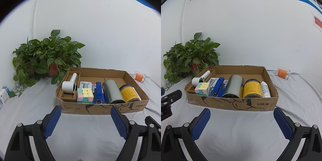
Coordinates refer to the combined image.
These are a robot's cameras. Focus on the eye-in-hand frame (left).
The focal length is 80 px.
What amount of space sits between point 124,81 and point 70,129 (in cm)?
51.0

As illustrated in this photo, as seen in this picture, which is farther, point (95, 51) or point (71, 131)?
point (95, 51)

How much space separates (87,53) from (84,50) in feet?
0.13

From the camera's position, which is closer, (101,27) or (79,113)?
(79,113)

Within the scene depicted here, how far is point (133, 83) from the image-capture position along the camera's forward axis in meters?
0.42

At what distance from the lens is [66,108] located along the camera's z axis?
0.32m

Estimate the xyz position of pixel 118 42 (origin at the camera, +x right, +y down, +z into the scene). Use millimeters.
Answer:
(327, -337, 548)

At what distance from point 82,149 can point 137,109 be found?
0.31m

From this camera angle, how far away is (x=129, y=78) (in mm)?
483

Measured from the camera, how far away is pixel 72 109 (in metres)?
0.31

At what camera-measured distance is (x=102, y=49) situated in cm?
61.1

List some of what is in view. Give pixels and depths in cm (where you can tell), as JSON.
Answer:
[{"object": "cardboard tray", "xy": [97, 108], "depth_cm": 29.5}, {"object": "cloth-covered counter", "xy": [26, 111]}, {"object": "blue stapler", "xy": [99, 94]}, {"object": "pastel puzzle cube", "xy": [85, 95]}, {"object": "potted plant", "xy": [45, 58]}, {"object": "yellow-labelled jar", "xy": [129, 93]}]

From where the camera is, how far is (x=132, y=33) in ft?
1.55

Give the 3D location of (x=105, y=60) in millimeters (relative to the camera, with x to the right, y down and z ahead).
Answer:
(227, -186, 647)

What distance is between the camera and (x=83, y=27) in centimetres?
54.1

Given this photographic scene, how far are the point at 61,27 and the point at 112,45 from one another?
484 mm

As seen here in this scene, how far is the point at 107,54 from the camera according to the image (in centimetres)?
62.1

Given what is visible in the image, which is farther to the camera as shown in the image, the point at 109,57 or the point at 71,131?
the point at 109,57
